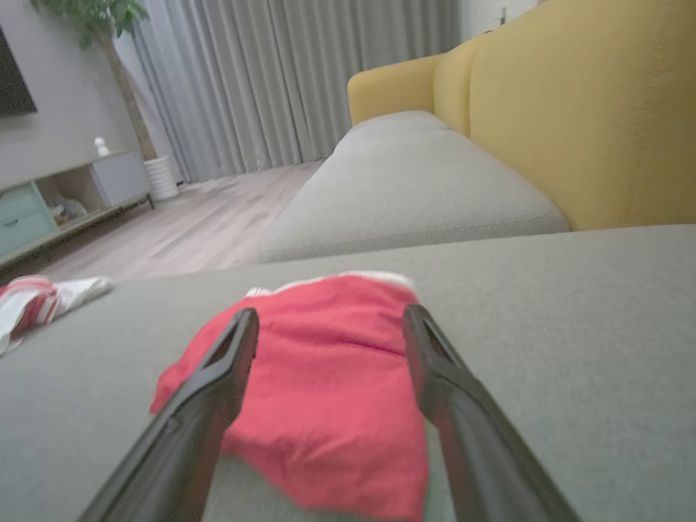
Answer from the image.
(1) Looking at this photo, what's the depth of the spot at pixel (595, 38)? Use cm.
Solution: about 54.8 centimetres
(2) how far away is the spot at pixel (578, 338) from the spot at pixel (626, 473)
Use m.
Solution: about 0.100 metres
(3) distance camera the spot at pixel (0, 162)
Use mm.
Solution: about 2121 millimetres
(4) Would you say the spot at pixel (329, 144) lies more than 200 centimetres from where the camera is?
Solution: yes
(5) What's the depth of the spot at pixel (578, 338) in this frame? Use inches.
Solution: about 9.8 inches
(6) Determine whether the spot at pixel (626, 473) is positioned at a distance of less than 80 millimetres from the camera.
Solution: no
